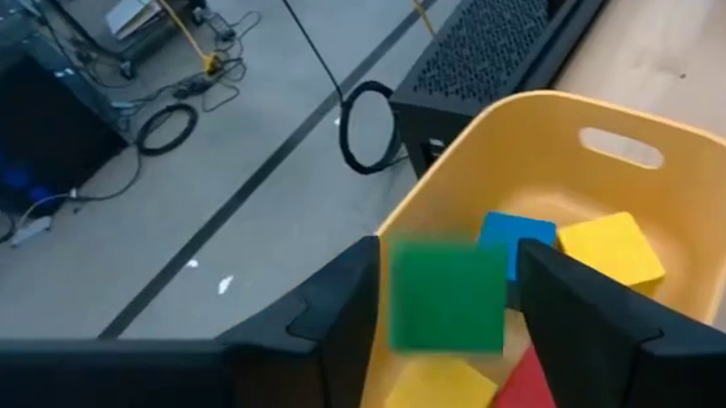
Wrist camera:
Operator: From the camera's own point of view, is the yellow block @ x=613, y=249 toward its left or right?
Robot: right
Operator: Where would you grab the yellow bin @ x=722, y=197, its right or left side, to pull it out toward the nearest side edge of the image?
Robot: right
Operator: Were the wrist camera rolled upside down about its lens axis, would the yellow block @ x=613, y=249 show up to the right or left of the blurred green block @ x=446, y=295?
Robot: left
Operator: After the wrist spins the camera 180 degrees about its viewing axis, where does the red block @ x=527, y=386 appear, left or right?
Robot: left
